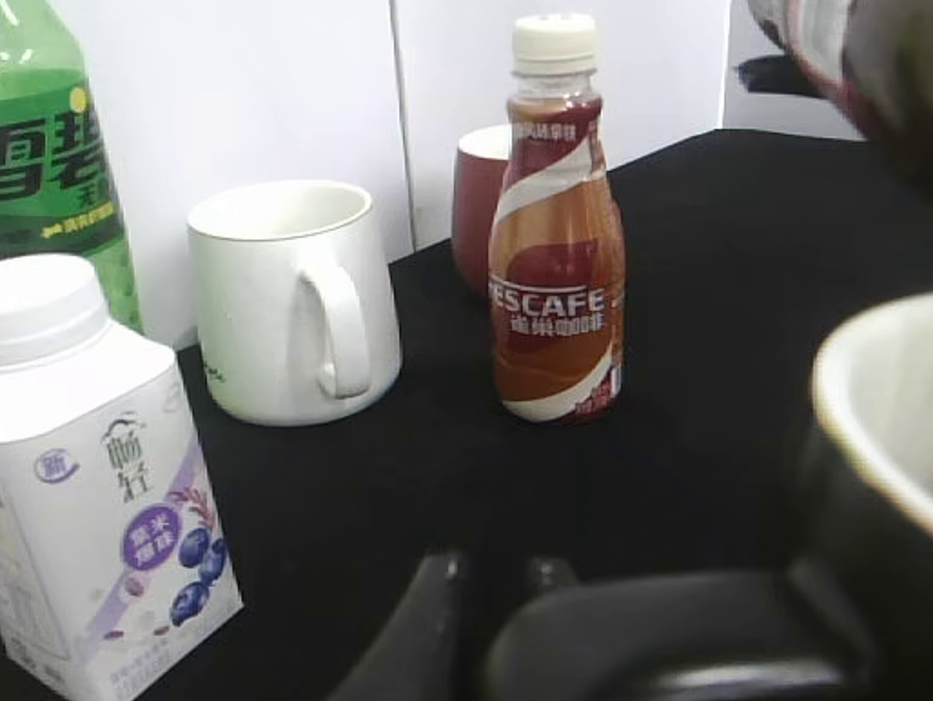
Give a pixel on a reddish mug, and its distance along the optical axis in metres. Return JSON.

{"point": [478, 193], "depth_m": 0.48}

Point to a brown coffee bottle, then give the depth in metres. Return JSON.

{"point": [558, 247], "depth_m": 0.35}

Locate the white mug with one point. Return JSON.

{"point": [284, 295]}

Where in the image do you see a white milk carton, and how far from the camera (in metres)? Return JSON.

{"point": [66, 478], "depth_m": 0.22}

